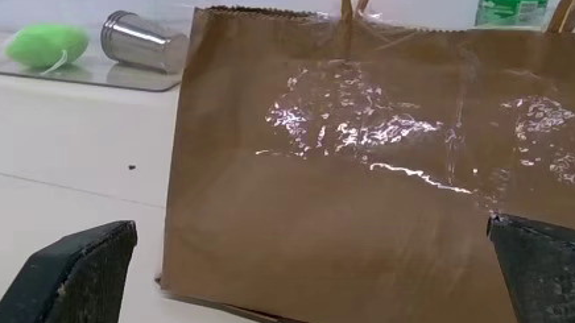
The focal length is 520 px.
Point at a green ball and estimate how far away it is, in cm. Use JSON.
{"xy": [42, 44], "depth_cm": 58.2}
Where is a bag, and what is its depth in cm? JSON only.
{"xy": [350, 149], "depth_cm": 22.9}
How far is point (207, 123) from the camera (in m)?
0.24
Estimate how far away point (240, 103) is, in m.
0.24
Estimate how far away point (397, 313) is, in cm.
22.0
